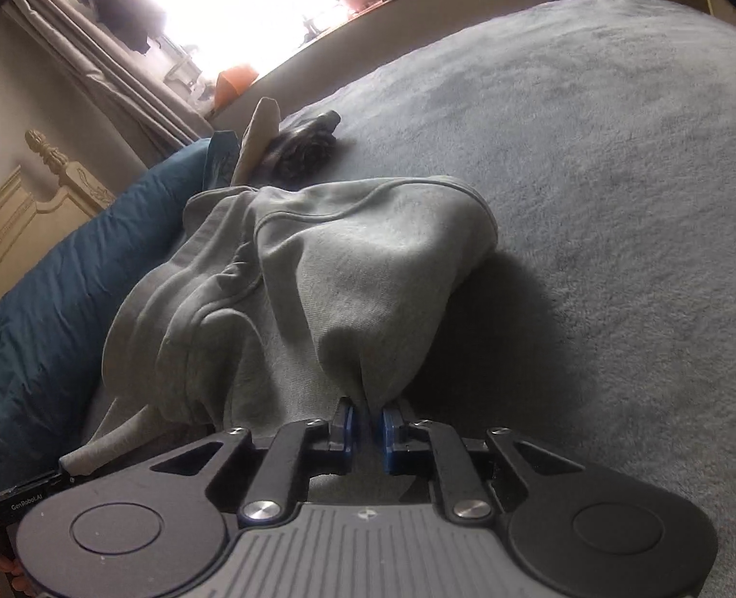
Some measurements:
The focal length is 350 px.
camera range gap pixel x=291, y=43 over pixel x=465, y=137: 1.343m
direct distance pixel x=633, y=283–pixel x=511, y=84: 0.374m
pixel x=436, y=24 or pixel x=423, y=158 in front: pixel x=423, y=158
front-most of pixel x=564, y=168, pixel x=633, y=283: pixel x=633, y=283
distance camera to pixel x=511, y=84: 0.408m
